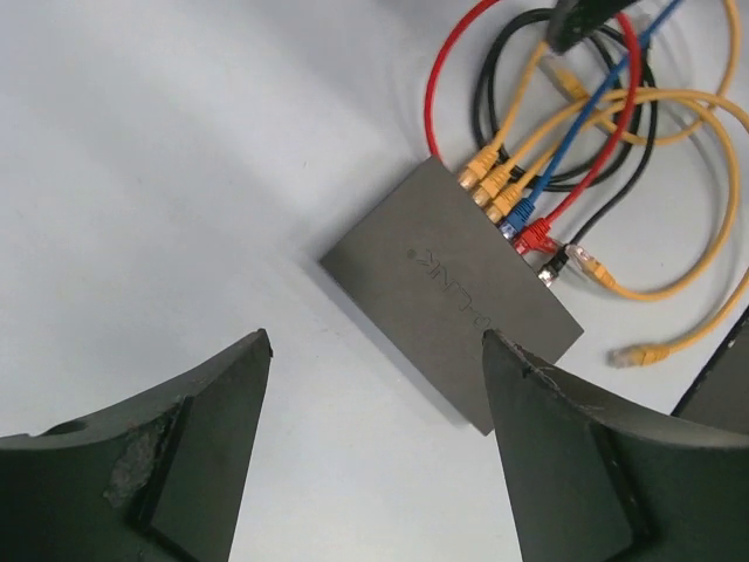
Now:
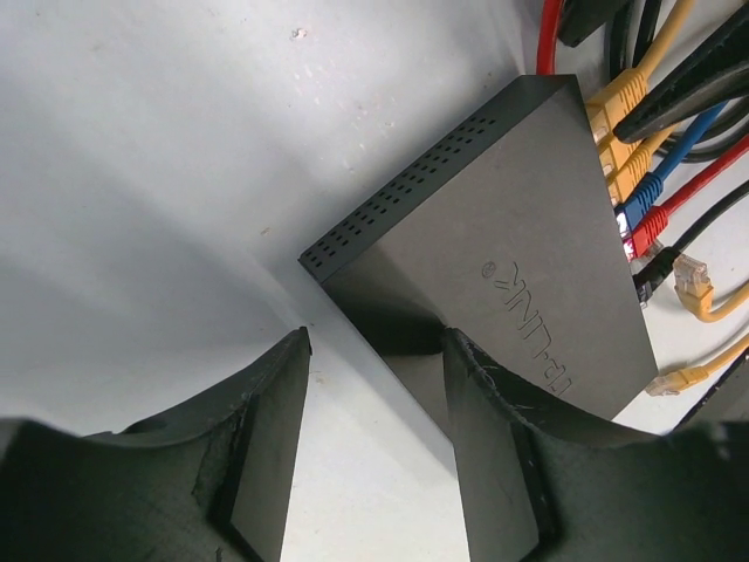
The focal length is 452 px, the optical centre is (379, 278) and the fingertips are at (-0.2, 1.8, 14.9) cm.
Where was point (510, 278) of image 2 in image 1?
[427, 258]
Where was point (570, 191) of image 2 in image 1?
[453, 210]
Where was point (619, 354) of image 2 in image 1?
[532, 312]
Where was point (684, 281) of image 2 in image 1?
[577, 263]
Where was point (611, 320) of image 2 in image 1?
[517, 287]
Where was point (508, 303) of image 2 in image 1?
[431, 273]
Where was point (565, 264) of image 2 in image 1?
[464, 250]
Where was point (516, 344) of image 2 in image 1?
[445, 301]
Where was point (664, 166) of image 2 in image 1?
[532, 194]
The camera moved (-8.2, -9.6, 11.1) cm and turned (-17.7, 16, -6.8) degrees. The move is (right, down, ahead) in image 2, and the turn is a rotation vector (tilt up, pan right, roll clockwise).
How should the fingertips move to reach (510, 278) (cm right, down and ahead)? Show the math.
In image 1: (427, 258)
Lens distortion: small
Corrected for the turn = (427, 258) rotated by (17.7, -16, 6.8) degrees = (309, 108)
Disparity in x = 309 - 510 = -201 px
Pixels from centre = 309 - 379 = -70 px
Depth = (focal length · move right - pixels from centre · move ahead) / disparity = (452 · (-8.2) - (-70) · 11.1) / (-201) = (-3706.4 - (-777)) / (-201) = -2929.4 / (-201) = 14.6 cm
Right of the camera = (x - centre x) · depth / focal length = (510 - 379) · 14.6 / 452 = 4.2 cm
Down from the camera = (y - centre y) · depth / focal length = (278 - 278) · 14.6 / 452 = 0.0 cm
From the fingertips = (right, down, depth) - fingertips = (4.2, 0.0, 14.6) - (-0.2, 1.8, 14.9) = (4.4, -1.8, -0.3) cm
Is that point where the fingertips would close? maybe
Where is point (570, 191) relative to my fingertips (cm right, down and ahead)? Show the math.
In image 1: (453, 210)
Lens distortion: small
Corrected for the turn = (453, 210) rotated by (17.7, -16, 6.8) degrees = (343, 59)
Disparity in x = 343 - 570 = -227 px
Pixels from centre = 343 - 379 = -36 px
Depth = (focal length · move right - pixels from centre · move ahead) / disparity = (452 · (-8.2) - (-36) · 11.1) / (-227) = (-3706.4 - (-399.6)) / (-227) = -3306.8 / (-227) = 14.6 cm
Right of the camera = (x - centre x) · depth / focal length = (570 - 379) · 14.6 / 452 = 6.2 cm
Down from the camera = (y - centre y) · depth / focal length = (191 - 278) · 14.6 / 452 = -2.8 cm
From the fingertips = (right, down, depth) - fingertips = (6.2, -2.8, 14.6) - (-0.2, 1.8, 14.9) = (6.4, -4.6, -0.3) cm
Is that point where the fingertips would close? no
